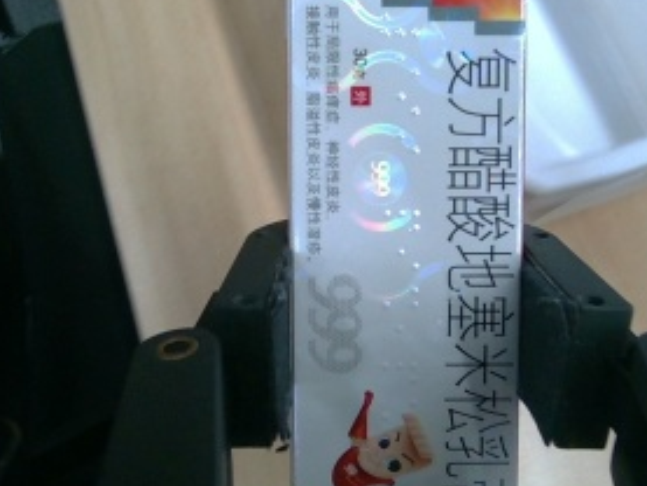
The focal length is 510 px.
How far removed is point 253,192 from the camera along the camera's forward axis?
0.27 metres

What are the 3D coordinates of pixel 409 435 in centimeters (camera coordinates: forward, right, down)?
(8.5, 1.5, 3.2)

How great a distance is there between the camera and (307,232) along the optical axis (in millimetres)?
86

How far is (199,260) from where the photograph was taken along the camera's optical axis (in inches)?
10.12

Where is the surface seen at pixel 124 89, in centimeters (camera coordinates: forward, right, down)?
(28.0, -10.8, -8.3)

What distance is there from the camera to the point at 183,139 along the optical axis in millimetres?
273

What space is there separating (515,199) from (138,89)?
0.25 metres

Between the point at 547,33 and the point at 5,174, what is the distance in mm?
351

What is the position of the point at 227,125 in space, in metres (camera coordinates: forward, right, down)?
(0.275, -0.051, -0.064)

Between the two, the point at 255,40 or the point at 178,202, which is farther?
the point at 255,40

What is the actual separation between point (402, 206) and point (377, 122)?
0.01 meters

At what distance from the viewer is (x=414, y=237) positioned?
84 millimetres

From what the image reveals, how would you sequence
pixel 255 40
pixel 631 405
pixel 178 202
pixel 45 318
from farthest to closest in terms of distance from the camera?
1. pixel 45 318
2. pixel 255 40
3. pixel 178 202
4. pixel 631 405

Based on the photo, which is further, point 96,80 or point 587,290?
point 96,80

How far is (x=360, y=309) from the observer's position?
0.09 m

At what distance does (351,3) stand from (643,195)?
0.837 ft

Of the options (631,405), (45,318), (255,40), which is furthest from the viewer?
(45,318)

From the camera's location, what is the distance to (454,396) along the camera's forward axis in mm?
84

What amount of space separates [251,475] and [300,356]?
0.564 ft

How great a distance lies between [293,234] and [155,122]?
216mm

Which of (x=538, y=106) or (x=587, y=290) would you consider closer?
(x=587, y=290)

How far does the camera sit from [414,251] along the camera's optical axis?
0.275 ft

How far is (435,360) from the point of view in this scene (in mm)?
84
